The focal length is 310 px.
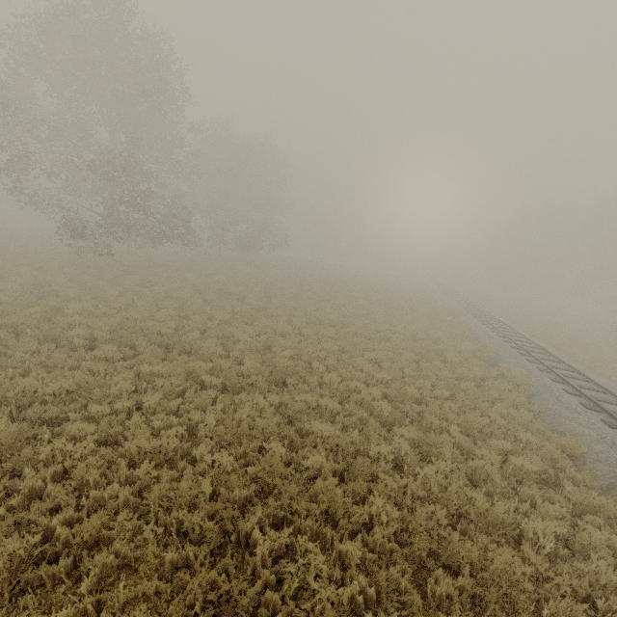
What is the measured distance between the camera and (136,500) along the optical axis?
534 cm

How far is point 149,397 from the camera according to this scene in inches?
317

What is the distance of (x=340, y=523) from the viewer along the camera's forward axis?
5.51 meters

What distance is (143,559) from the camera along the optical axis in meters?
4.59

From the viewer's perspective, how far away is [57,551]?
436cm

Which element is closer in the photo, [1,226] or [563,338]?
[563,338]

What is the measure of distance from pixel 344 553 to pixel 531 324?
31480 mm

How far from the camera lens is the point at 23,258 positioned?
66.0 ft

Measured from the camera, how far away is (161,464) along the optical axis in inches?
251

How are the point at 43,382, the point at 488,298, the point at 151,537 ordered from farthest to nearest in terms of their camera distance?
the point at 488,298 → the point at 43,382 → the point at 151,537

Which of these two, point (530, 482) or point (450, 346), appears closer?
point (530, 482)

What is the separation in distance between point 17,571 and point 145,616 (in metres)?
1.89

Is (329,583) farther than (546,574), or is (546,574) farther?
(546,574)

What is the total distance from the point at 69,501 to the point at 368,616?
189 inches

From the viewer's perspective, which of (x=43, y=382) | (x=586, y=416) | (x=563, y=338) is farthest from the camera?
(x=563, y=338)

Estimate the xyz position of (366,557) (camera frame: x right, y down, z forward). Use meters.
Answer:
(0.95, 4.07, 5.04)

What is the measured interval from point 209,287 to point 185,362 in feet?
40.5

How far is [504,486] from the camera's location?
694 centimetres

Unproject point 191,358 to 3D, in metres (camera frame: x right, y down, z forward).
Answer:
(-4.06, 1.72, 10.69)

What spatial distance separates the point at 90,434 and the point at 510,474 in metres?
9.84

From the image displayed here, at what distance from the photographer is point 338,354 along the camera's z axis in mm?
13141
